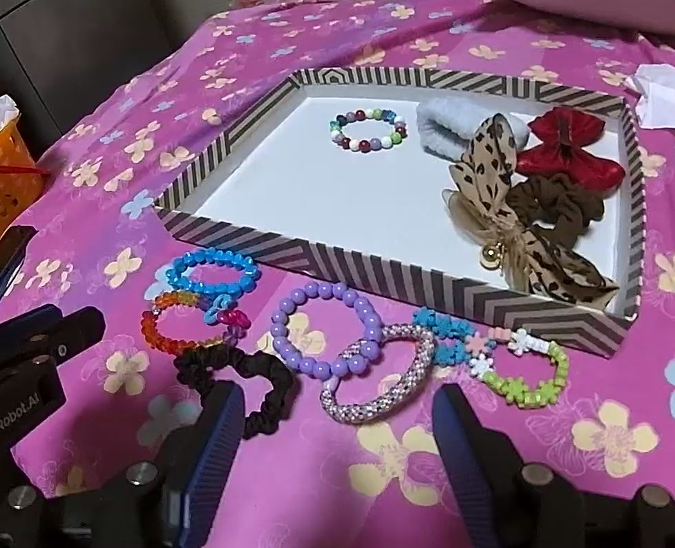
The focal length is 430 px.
What's the camera's distance to the spot at pixel (x=59, y=251)?
Answer:
~383 millimetres
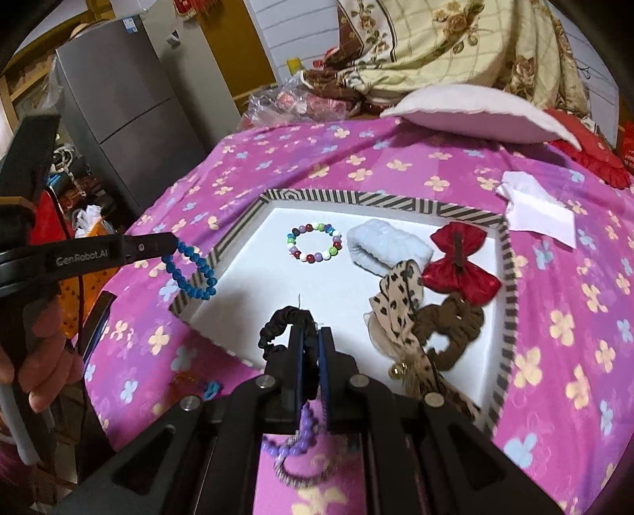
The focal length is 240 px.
What's the camera's distance to the spot at pixel (x=319, y=135)?
Answer:
~565 millimetres
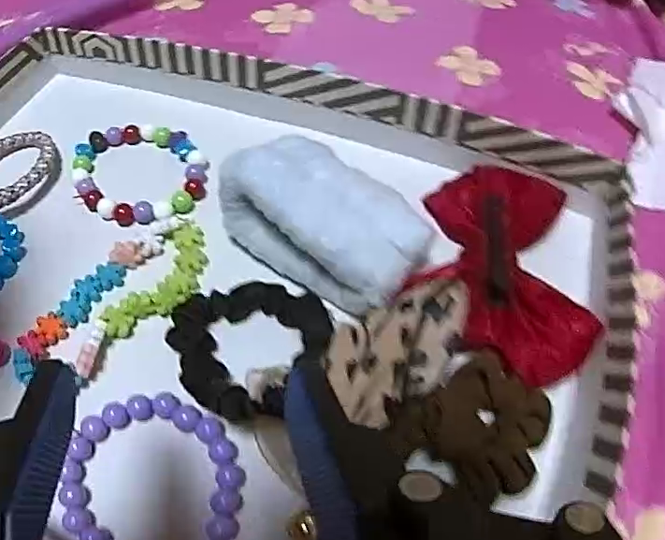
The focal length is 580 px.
What's the camera's distance to the spot at pixel (x=74, y=84)?
Answer:
~308 millimetres
